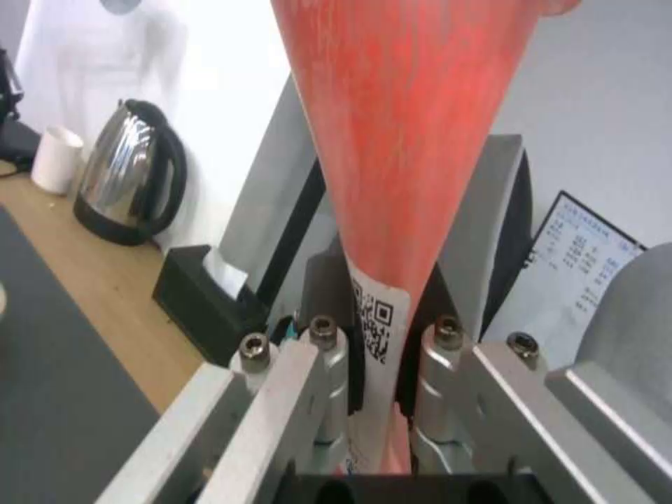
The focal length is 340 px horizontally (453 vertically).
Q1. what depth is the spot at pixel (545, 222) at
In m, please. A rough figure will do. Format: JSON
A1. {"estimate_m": 2.2}

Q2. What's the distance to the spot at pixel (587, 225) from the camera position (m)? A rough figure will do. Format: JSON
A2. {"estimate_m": 2.1}

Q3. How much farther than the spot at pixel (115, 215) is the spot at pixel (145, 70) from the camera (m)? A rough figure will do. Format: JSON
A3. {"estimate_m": 0.1}

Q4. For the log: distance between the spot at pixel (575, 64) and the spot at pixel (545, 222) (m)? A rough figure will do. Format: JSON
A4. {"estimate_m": 0.9}

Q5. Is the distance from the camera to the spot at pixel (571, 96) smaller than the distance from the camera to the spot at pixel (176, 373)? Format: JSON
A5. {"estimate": false}

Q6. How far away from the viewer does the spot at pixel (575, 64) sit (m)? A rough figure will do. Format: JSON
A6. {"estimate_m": 2.3}

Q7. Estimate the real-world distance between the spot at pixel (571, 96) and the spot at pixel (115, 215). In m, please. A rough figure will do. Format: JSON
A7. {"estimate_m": 2.8}

